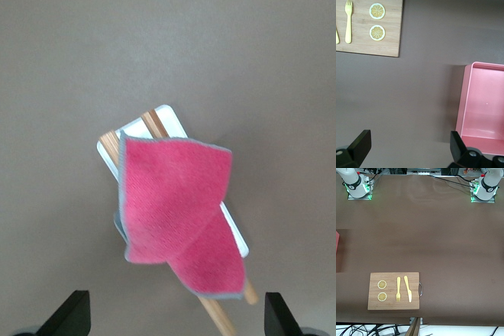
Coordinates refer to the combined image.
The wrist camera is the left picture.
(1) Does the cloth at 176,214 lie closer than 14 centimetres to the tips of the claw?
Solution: yep
